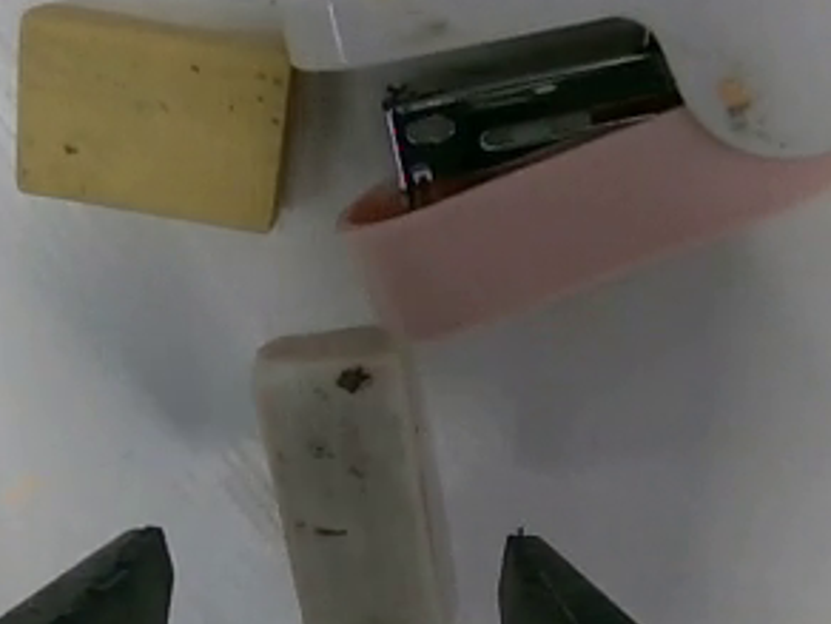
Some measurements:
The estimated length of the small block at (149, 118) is three centimetres.
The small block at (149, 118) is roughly two centimetres across.
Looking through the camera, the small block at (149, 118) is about thirteen centimetres away.
